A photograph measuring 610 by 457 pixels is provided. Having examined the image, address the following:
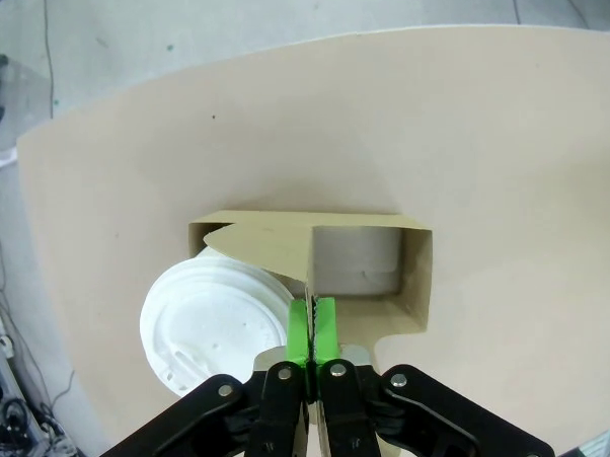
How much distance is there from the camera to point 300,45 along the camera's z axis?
0.326 m

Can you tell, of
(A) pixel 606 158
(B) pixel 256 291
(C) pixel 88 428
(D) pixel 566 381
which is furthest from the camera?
(C) pixel 88 428

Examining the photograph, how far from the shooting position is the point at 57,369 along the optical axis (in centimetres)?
139.4

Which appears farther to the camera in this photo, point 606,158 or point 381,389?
point 606,158

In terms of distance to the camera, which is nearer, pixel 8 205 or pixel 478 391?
pixel 478 391

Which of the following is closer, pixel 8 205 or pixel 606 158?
pixel 606 158

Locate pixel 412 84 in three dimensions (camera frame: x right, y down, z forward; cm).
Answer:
(10.5, -14.0, 32.9)

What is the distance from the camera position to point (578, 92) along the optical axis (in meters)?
0.323

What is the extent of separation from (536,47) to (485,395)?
0.412 meters

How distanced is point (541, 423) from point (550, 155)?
36.0 centimetres

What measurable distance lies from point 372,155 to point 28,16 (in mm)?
1796

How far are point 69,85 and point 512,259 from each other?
1553 millimetres

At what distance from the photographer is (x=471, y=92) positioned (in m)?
0.329

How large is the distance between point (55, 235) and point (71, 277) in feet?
0.170

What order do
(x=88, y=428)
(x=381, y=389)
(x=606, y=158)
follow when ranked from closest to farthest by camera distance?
(x=381, y=389), (x=606, y=158), (x=88, y=428)

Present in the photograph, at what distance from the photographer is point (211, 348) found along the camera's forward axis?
0.193 meters

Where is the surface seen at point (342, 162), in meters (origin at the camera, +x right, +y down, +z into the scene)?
(0.036, -0.062, 0.342)

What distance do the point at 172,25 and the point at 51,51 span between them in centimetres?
58.8

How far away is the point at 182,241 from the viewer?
1.165 feet

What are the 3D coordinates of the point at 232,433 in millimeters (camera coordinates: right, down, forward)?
(-24, 66, 105)

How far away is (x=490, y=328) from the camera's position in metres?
0.363

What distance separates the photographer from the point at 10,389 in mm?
1246

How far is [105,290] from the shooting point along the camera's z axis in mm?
364
